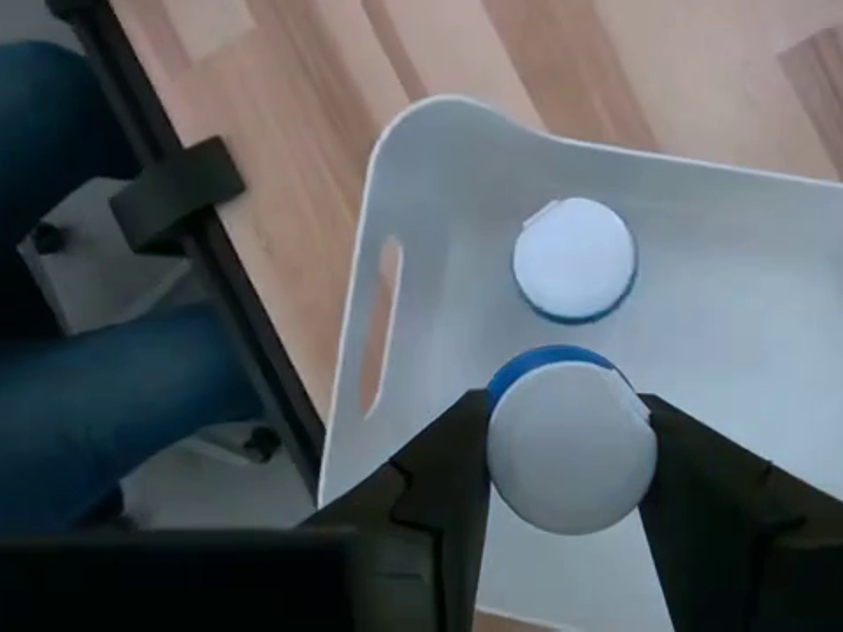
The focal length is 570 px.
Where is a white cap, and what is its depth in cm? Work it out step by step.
Location: (575, 246)
Opposite edges: (513, 259), (634, 259)
Size in pixels = 634 − 513 = 121 px
True size ≈ 2.7 cm
Distance from the camera = focal length × true size ÷ size in pixels = 570 × 2.7 ÷ 121 = 12.7 cm
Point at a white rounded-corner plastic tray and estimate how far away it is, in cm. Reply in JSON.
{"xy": [836, 316], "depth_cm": 21.9}
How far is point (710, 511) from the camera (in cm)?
7.0
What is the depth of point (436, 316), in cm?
23.2
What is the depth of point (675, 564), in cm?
8.2
